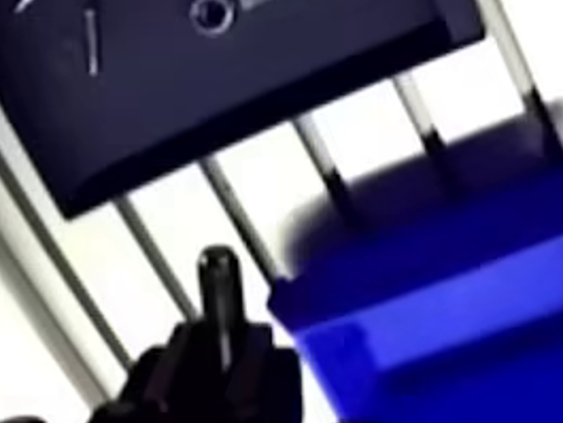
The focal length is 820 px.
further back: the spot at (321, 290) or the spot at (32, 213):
The spot at (32, 213).
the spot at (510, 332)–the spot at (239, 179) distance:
15.7 centimeters.
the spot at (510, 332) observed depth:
40.0 centimeters.
